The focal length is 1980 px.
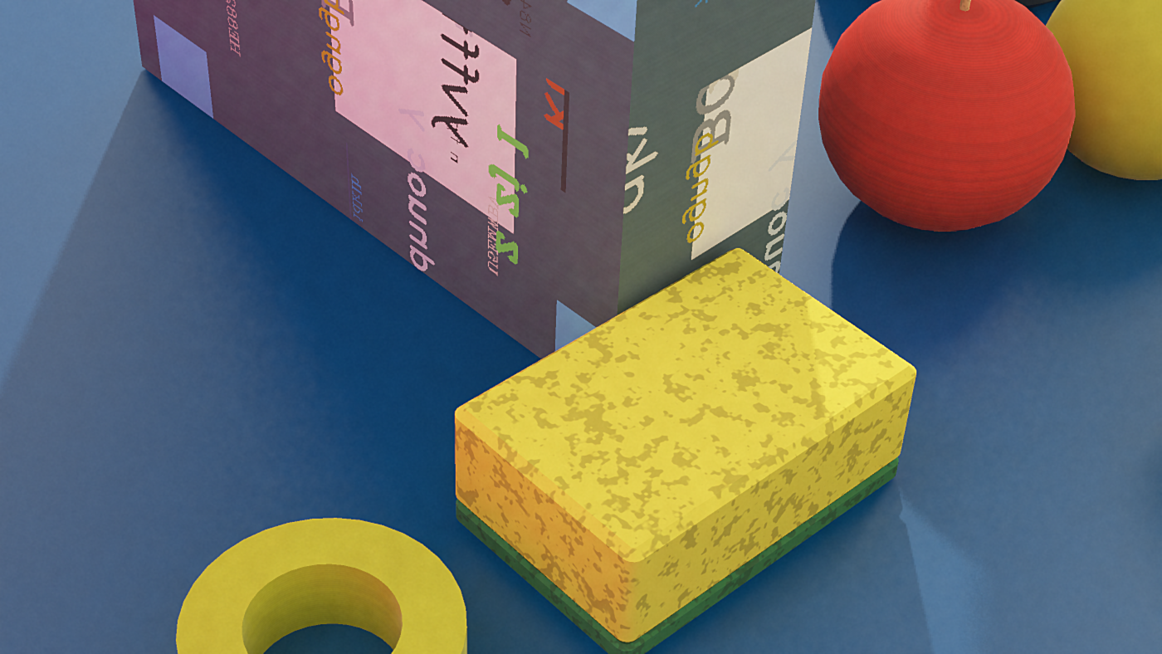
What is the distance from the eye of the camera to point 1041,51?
49.5 cm

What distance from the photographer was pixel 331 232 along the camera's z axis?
1.703 feet

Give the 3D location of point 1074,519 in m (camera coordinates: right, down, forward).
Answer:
(0.113, 0.044, 0.451)

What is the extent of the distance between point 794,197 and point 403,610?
191 mm

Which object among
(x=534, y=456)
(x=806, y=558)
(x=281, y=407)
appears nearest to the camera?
(x=534, y=456)

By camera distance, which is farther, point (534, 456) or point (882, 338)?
point (882, 338)

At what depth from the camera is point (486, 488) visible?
42.5cm

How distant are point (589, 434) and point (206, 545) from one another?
0.09 meters

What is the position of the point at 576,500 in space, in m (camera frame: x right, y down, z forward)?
(-0.001, 0.035, 0.403)

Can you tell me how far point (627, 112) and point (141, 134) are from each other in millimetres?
188

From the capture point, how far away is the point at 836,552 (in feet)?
1.45

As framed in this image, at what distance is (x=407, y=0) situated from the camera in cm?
45.6

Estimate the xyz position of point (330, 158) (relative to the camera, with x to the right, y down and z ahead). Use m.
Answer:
(-0.065, -0.044, 0.515)

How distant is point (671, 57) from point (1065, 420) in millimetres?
139

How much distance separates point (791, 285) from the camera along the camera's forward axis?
1.494 feet

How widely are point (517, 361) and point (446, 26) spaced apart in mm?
86

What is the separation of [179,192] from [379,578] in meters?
0.17

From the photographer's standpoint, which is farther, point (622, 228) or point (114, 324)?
point (114, 324)

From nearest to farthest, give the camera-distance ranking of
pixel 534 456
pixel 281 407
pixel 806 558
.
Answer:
pixel 534 456 < pixel 806 558 < pixel 281 407

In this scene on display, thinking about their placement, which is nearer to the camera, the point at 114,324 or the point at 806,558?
the point at 806,558

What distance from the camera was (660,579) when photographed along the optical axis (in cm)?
40.4

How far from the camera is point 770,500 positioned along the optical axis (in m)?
0.42

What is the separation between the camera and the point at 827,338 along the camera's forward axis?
44.2 cm
